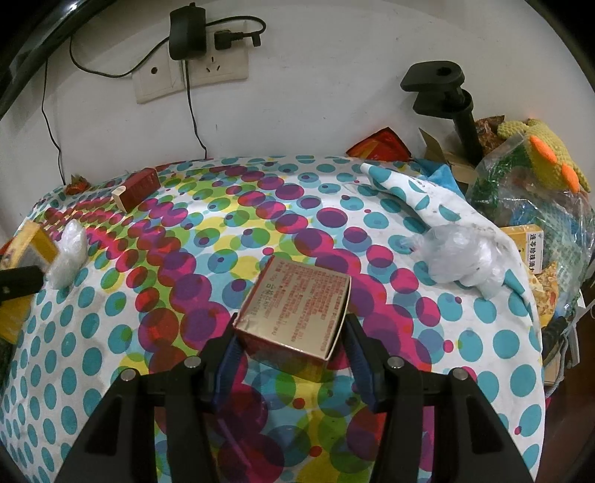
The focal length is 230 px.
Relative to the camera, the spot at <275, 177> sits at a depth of 0.256 m.
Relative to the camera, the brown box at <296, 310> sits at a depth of 0.095 m.
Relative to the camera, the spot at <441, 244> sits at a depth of 0.139 m.
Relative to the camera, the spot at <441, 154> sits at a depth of 0.230 m.
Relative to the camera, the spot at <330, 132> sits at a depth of 0.274 m.
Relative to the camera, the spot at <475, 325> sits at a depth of 0.124 m.
